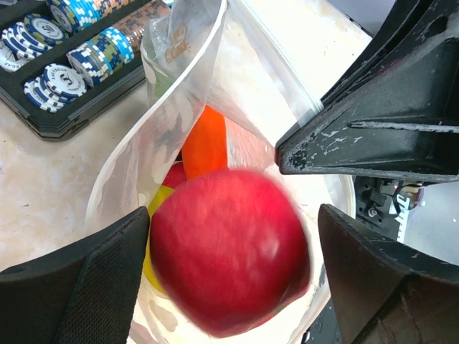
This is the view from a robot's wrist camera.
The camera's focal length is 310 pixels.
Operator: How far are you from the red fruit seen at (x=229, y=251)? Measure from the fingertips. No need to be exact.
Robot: 3 centimeters.
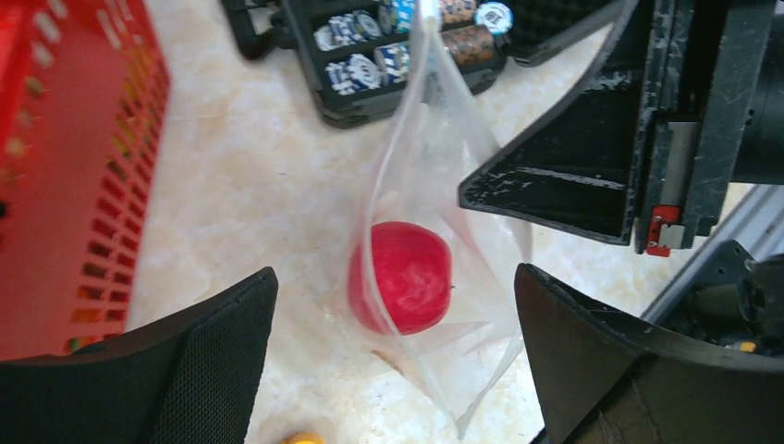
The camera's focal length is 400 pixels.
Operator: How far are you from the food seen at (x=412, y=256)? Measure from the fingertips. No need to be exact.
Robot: 11 centimeters.
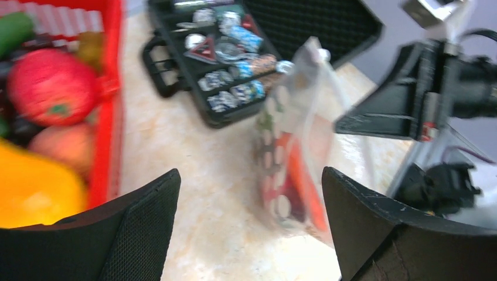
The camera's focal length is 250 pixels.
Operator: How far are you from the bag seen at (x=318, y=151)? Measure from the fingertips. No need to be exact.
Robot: 20 centimeters.
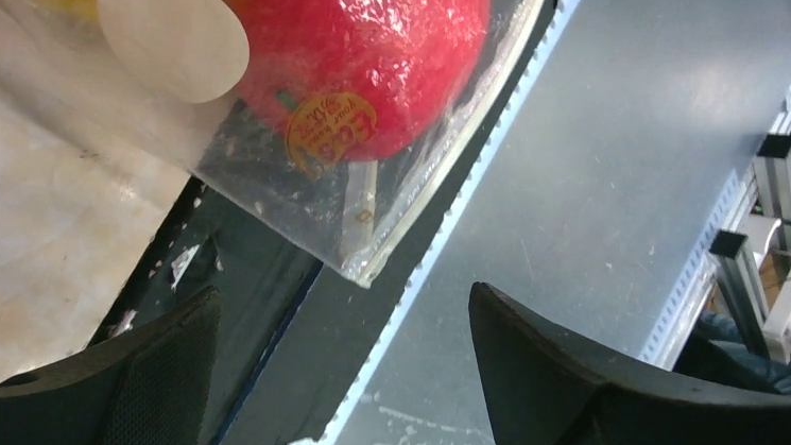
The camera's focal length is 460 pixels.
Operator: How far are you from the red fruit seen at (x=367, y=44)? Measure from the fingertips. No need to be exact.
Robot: 8 centimeters.
